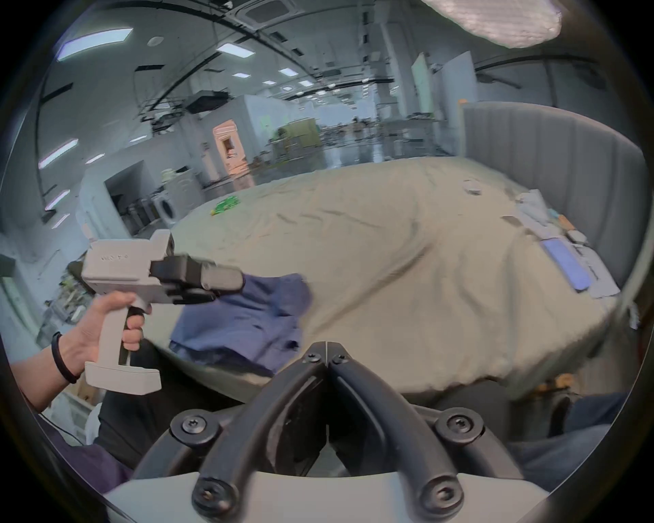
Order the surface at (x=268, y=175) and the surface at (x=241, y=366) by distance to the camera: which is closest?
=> The surface at (x=241, y=366) is nearer the lens.
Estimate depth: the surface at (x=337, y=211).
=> I'd say 565 millimetres.
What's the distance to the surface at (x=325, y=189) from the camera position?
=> I'd say 759 millimetres.
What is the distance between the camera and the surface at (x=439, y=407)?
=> 157 millimetres.
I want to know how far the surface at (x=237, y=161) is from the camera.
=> Somewhere near 6355 millimetres.
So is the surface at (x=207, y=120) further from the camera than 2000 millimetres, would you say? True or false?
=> True
